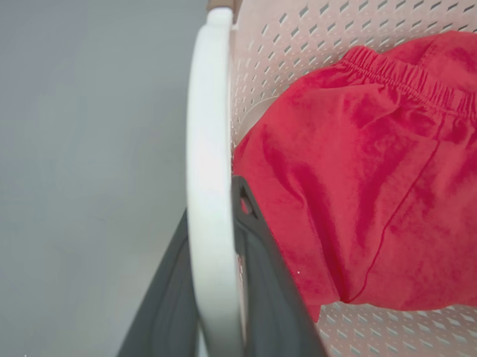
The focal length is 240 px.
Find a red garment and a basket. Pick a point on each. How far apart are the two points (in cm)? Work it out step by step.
Red garment: pixel (383, 156), depth ≈ 14.2 cm
Basket: pixel (268, 40), depth ≈ 13.0 cm
Difference across the image ≈ 9.5 cm
Depth difference = 14.2 − 13.0 = 1.2 cm
Total distance = √(difference across the image² + depth difference²) = √(9.5² + 1.2²) = 9.6 cm
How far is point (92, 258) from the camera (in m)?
0.199
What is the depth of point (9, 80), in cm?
21.0
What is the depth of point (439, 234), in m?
0.136
